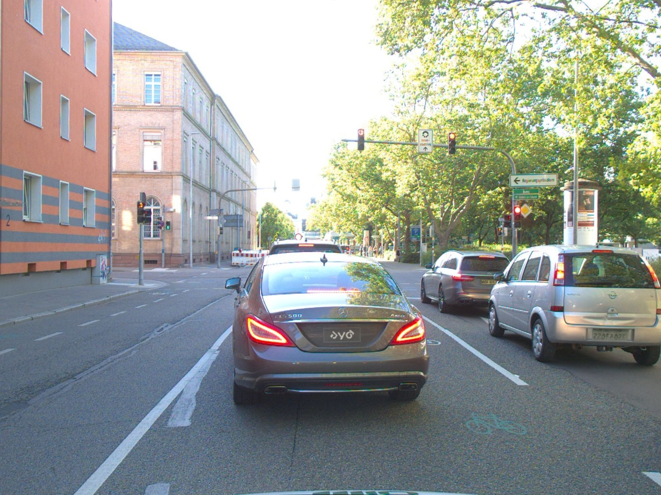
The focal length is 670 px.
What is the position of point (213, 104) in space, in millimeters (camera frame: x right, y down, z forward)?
(-9894, -11560, 56531)

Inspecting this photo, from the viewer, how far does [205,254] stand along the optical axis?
5335 cm

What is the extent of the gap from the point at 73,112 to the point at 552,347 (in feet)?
62.5

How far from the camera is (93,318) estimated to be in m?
14.7

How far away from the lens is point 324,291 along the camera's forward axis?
20.2ft

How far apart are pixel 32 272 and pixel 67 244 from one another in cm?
251

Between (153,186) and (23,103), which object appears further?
(153,186)

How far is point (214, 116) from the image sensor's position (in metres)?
56.6

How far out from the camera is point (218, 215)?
59227mm

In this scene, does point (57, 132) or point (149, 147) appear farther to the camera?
point (149, 147)

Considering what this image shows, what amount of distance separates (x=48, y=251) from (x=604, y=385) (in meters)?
17.9

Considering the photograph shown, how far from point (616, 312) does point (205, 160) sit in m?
47.5

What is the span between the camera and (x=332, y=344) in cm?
568

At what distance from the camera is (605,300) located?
8947 mm

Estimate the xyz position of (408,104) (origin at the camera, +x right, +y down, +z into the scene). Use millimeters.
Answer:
(5781, -10130, 49301)

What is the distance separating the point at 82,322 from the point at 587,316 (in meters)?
9.95

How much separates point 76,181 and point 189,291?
17.8 feet

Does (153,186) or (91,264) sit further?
(153,186)

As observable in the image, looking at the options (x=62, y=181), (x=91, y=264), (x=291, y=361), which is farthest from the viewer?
(x=91, y=264)

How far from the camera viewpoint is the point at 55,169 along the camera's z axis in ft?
70.1

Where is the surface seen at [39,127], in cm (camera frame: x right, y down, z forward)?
(-881, -346, 2018)

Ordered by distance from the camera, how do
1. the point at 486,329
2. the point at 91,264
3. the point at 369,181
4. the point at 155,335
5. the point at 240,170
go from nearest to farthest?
the point at 155,335 → the point at 486,329 → the point at 91,264 → the point at 369,181 → the point at 240,170

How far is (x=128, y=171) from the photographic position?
4405 centimetres
